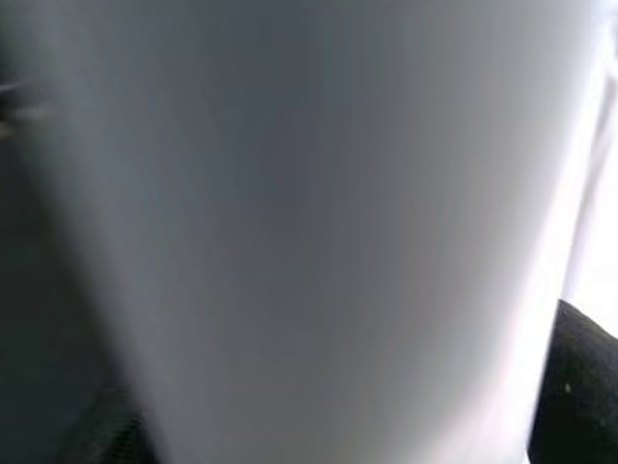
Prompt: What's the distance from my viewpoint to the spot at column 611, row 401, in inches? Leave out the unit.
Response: 2.5

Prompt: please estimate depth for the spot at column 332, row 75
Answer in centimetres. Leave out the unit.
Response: 4.6

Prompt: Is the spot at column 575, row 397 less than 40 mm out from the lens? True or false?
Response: false

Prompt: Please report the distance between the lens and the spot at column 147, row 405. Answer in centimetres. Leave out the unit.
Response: 6.4

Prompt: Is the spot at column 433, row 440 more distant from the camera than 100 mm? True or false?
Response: false

